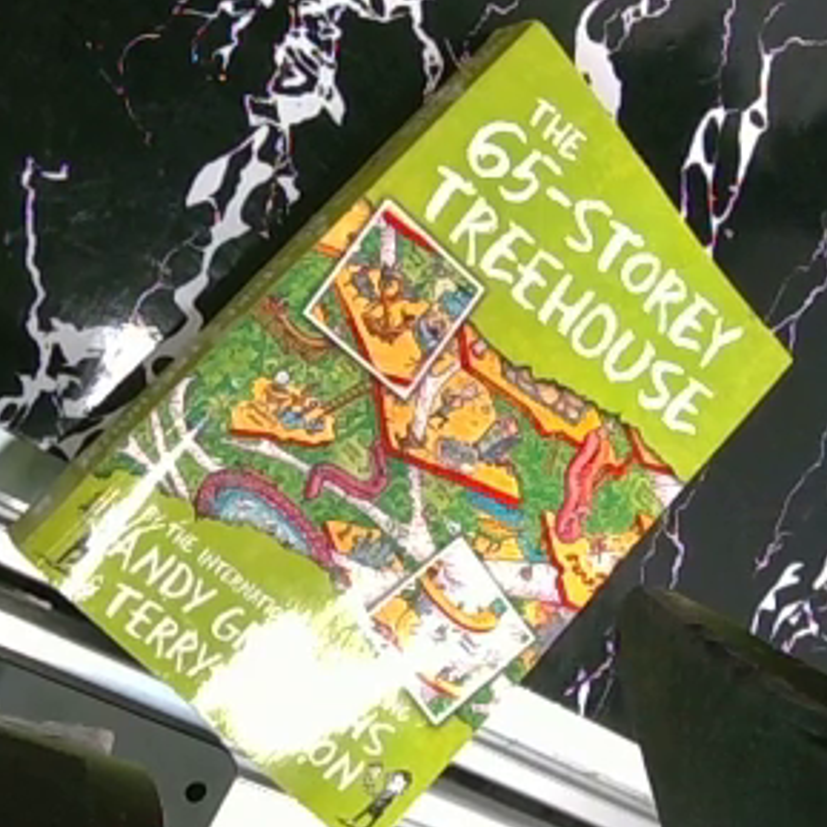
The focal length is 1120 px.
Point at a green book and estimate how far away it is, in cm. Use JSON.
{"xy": [410, 450], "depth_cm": 30.4}
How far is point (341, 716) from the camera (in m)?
0.307
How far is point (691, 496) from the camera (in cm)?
37.9
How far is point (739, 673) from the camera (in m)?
0.109
